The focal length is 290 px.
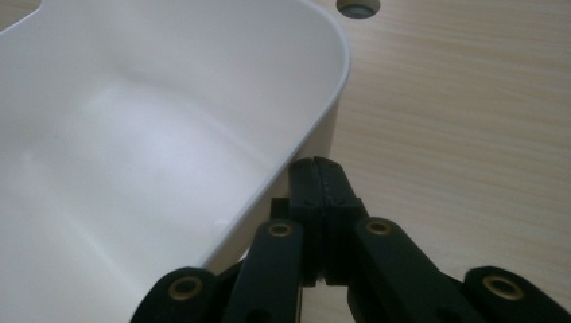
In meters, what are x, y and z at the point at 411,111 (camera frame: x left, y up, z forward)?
(-0.113, 0.046, 0.260)

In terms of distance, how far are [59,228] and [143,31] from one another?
0.585 ft

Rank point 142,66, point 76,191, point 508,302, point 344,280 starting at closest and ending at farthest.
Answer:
1. point 508,302
2. point 344,280
3. point 76,191
4. point 142,66

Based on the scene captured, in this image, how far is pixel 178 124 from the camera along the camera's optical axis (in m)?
0.267

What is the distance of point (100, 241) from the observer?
0.741 ft

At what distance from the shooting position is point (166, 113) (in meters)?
0.272

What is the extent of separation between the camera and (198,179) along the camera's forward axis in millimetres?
244

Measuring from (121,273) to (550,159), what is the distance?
0.344 m

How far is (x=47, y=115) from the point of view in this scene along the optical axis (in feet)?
0.835

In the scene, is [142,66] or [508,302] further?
[142,66]

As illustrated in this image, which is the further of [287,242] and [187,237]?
[187,237]

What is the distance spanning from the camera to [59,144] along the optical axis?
261 mm

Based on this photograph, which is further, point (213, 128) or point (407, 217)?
point (213, 128)

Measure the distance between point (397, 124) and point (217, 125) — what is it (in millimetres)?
160

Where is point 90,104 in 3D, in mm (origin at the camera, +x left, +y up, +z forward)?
(183, 55, 274)

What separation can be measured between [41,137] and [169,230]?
15.0 centimetres

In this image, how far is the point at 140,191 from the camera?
24.2cm

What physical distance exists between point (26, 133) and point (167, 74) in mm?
128

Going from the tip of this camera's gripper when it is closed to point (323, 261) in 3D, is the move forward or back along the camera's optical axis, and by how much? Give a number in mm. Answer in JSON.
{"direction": "back", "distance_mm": 33}

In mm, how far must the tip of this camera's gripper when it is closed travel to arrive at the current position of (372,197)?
133

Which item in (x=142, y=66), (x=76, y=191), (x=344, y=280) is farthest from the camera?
(x=142, y=66)

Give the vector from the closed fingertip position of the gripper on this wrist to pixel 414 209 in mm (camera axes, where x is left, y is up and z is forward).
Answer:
(-90, -28, 111)

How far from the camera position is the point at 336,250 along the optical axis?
7.7 cm

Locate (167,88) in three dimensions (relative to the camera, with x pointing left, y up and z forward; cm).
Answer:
(11.2, 7.1, 27.9)

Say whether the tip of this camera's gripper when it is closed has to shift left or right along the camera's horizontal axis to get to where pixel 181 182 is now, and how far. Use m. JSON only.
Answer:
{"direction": "left", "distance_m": 0.095}

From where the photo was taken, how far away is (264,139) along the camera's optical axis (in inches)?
9.83

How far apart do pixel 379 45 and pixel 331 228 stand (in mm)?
270
